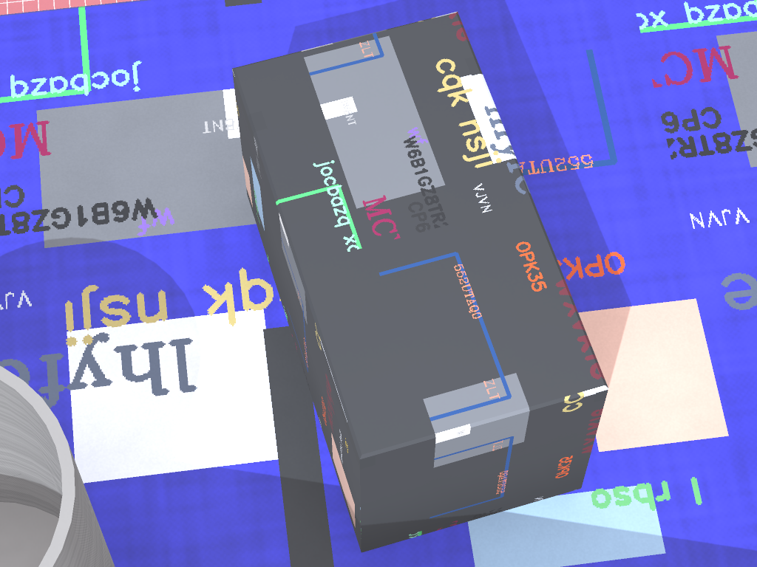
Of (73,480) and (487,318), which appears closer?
(73,480)

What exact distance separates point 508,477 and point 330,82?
121mm

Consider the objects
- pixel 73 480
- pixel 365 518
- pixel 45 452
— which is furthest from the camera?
pixel 365 518

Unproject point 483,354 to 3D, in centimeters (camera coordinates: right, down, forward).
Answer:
(2.7, 1.9, 48.4)

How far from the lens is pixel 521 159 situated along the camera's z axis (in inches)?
23.49

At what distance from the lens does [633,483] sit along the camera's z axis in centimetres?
54.5

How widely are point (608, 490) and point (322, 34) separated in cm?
18.3

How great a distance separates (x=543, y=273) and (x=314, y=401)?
0.303 ft

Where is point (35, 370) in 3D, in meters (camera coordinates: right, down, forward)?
(-0.103, 0.026, 0.562)

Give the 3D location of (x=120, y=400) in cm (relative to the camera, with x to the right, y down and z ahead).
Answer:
(-7.7, 3.5, 55.7)

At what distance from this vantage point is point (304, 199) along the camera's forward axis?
1.658 ft

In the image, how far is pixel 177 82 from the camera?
0.610 m

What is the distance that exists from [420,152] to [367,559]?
0.118m

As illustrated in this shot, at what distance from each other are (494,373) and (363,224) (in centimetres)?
5.6

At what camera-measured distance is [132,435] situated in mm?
552

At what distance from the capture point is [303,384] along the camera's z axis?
0.560 metres

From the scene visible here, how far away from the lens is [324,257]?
497mm

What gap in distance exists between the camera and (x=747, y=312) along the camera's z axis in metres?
0.571

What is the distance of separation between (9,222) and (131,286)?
4.6cm

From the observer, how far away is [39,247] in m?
0.581

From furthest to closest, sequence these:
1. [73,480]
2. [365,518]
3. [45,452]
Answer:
[365,518]
[45,452]
[73,480]

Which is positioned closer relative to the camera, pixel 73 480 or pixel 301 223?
pixel 73 480
